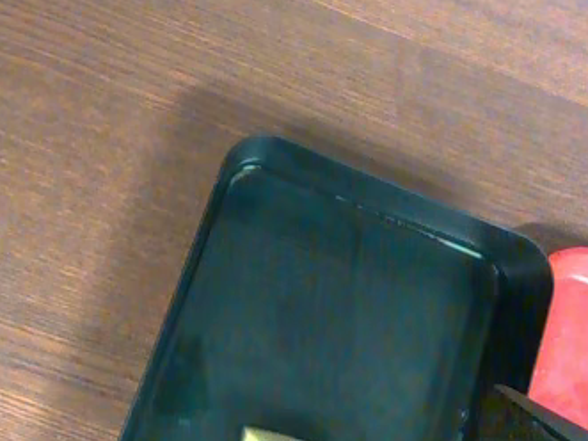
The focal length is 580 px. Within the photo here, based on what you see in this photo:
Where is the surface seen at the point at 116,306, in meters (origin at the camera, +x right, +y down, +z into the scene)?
(-0.098, 0.048, 0.308)

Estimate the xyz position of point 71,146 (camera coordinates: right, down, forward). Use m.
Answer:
(-0.128, -0.043, 0.317)

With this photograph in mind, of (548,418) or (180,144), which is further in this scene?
(180,144)

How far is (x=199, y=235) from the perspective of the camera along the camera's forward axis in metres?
0.302

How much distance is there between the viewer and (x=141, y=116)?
1.087 ft

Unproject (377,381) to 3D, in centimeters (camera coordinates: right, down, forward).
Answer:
(4.5, 9.0, 33.7)

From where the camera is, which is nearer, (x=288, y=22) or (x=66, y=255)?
(x=66, y=255)

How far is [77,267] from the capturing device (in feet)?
1.004

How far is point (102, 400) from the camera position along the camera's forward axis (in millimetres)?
297

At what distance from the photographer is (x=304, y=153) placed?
0.309 metres

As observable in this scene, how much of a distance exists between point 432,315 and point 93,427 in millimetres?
201

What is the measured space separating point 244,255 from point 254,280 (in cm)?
1.5

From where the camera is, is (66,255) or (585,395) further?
(585,395)

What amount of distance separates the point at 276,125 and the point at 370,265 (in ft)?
0.328

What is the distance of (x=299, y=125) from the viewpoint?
1.170 ft

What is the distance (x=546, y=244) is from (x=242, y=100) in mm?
208

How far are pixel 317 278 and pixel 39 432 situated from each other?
0.569 feet

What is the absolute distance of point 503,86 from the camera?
1.309ft

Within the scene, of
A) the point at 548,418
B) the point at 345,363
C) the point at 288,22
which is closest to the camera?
the point at 548,418

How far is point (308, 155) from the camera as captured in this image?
31.0 centimetres

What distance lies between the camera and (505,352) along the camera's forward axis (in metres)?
0.340

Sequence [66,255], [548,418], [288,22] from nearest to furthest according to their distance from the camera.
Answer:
1. [548,418]
2. [66,255]
3. [288,22]

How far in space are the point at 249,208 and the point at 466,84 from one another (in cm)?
16.7
